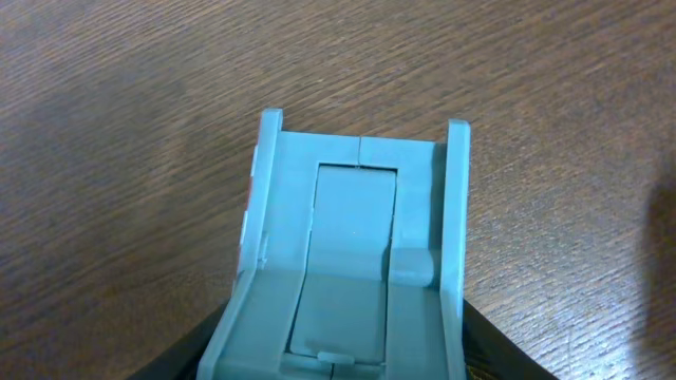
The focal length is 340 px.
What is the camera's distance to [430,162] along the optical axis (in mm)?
82

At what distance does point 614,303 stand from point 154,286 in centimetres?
17.5

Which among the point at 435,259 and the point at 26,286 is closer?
the point at 435,259

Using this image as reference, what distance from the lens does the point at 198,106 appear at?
0.503 ft

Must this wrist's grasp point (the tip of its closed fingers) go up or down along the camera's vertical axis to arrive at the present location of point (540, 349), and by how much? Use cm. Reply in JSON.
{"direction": "down", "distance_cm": 2.3}

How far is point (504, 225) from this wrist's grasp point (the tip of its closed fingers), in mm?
77

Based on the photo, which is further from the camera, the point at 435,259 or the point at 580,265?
the point at 580,265

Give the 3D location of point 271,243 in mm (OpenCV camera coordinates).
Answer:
(-15, 13, 82)

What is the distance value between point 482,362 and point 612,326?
0.294 ft

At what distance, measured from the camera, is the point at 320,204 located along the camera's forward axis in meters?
0.082

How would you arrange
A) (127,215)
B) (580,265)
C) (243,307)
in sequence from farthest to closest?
(127,215) > (580,265) > (243,307)

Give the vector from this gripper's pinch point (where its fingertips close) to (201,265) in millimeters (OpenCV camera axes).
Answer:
(-54, -4, 44)

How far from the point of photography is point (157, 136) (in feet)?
0.499

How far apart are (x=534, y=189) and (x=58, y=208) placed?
0.201 meters

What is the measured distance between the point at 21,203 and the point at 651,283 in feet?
0.844

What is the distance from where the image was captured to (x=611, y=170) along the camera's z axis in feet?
0.431

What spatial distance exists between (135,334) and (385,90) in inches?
5.61

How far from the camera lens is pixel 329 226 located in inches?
3.18

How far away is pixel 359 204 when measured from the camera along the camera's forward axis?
0.081 meters

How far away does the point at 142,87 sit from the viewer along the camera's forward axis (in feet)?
0.519

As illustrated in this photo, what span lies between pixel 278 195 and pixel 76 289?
0.118 metres

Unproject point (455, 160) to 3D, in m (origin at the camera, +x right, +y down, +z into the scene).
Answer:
(0.028, -0.006, 0.080)

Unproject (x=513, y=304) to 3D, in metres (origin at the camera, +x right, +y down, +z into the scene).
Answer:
(0.066, 0.043, 0.125)

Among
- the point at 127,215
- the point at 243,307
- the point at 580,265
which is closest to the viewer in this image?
the point at 243,307

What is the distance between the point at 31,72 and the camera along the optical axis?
16.6cm

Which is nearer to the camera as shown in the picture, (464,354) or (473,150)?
(464,354)

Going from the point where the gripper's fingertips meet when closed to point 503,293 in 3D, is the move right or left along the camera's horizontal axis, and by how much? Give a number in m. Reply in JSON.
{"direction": "right", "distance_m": 0.063}
